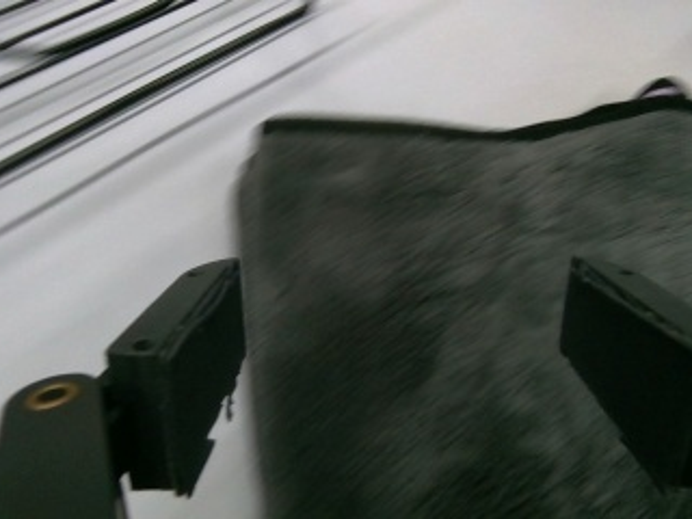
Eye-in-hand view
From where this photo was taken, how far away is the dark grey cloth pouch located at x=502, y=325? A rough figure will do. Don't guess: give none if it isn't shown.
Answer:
approximately 16 centimetres
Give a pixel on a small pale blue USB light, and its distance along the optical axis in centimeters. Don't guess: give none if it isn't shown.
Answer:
none
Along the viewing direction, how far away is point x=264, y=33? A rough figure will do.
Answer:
approximately 23 centimetres
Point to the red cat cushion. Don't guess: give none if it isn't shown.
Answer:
none
